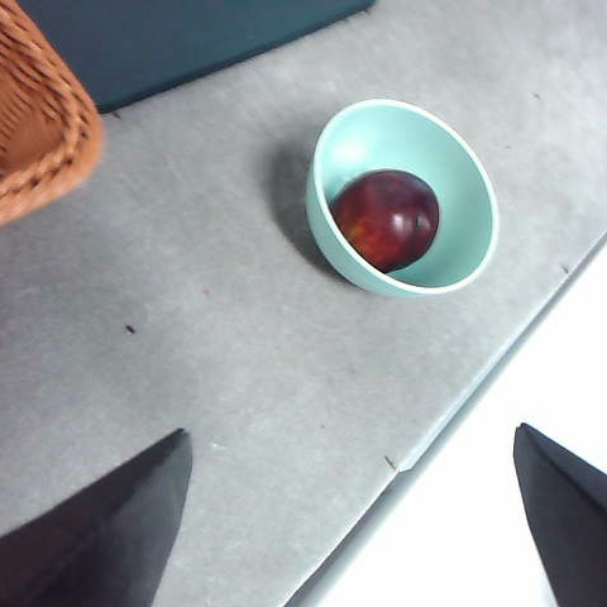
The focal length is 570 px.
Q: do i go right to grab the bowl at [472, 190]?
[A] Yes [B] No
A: A
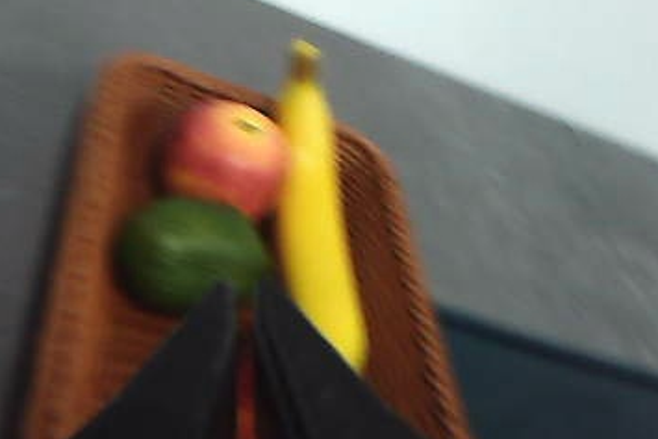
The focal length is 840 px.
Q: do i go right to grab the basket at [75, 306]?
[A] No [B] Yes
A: A
